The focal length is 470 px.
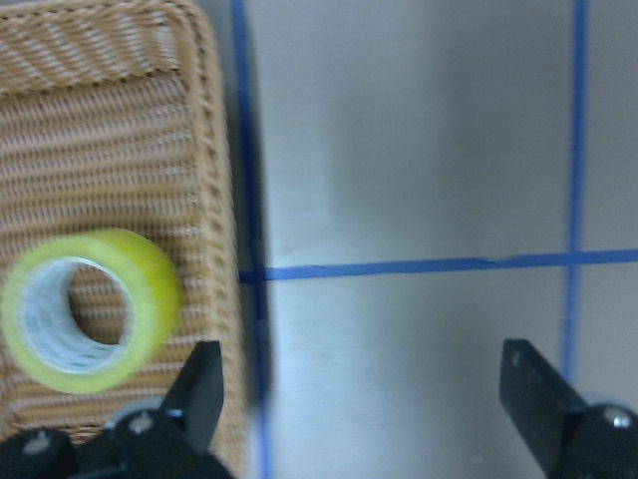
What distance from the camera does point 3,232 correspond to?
370 millimetres

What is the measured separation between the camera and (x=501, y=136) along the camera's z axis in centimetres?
33.7

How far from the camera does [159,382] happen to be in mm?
368

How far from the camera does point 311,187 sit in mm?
351

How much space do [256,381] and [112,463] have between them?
29.4 cm

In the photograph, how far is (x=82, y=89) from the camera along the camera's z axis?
13.69 inches

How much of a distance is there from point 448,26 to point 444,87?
1.64 inches

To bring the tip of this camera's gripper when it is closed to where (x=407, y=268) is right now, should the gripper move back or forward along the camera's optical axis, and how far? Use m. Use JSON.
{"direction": "forward", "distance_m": 0.197}

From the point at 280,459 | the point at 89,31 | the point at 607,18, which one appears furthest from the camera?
the point at 280,459

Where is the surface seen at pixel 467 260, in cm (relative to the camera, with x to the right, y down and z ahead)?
(10.6, 1.7, 35.2)

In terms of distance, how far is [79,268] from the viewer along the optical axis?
1.203ft

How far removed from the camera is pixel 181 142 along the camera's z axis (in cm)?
34.7

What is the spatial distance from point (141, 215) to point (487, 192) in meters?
0.26

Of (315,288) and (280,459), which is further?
(280,459)

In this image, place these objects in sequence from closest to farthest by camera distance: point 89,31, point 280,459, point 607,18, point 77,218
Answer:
point 89,31 → point 607,18 → point 77,218 → point 280,459

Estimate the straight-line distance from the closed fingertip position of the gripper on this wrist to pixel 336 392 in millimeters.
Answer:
232

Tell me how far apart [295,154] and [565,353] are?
257mm

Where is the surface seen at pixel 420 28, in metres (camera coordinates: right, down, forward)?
(0.066, -0.149, 0.330)

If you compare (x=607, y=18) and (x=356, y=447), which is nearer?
(x=607, y=18)

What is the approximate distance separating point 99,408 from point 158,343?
105 millimetres

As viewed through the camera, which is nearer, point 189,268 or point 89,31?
point 89,31

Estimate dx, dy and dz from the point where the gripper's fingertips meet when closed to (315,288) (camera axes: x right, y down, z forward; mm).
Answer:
(-20, 1, 204)

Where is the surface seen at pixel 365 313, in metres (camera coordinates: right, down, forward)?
(0.030, 0.059, 0.364)

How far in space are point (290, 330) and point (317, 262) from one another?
0.06 meters

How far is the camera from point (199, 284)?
35.9 centimetres

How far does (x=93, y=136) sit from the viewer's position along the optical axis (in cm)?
35.2

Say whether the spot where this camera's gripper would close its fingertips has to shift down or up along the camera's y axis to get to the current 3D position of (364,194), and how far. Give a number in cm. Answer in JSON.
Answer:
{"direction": "up", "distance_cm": 7.2}
